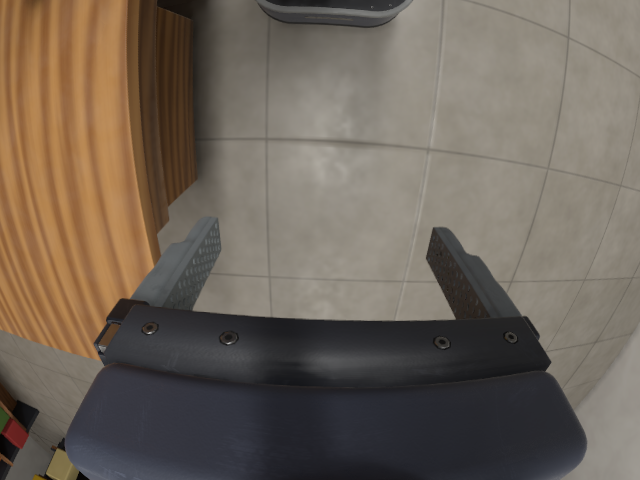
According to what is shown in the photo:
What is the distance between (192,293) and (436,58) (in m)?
1.163

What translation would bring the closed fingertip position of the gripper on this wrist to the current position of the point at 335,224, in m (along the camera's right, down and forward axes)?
(0.059, -0.061, 1.104)

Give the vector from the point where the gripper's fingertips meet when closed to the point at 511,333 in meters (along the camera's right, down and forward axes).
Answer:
(0.048, 0.026, -0.092)

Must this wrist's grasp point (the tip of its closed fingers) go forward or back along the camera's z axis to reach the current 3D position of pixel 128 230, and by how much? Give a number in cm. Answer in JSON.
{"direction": "forward", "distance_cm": 23.2}

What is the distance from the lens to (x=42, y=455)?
129.81 inches

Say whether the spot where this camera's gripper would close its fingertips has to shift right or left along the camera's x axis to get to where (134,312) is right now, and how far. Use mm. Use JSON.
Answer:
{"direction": "left", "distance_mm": 52}

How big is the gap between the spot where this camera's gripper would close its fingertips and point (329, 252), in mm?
1167

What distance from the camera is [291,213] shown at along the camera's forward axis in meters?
1.245

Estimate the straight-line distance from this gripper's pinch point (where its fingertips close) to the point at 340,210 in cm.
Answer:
108.4

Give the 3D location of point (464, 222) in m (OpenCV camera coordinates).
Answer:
(0.615, -0.074, 1.262)

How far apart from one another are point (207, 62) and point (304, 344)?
1.173m

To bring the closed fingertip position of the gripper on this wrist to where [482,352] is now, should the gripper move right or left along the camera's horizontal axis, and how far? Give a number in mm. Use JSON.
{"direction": "right", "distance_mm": 36}

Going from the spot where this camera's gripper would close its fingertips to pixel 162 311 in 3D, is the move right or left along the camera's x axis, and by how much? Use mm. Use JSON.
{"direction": "left", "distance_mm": 44}

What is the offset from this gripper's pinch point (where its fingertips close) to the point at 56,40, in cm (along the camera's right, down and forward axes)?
(-35.3, -26.4, 9.6)

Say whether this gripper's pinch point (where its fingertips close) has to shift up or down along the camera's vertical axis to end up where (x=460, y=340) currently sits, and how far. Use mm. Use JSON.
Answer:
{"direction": "down", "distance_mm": 26}

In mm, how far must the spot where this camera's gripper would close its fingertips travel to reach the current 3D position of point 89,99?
375

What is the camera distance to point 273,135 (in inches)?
43.22

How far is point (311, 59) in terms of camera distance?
0.969m

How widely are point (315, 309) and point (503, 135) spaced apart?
1129mm

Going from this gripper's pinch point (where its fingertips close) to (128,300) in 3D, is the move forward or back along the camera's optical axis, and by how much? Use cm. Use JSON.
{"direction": "back", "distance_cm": 7.4}
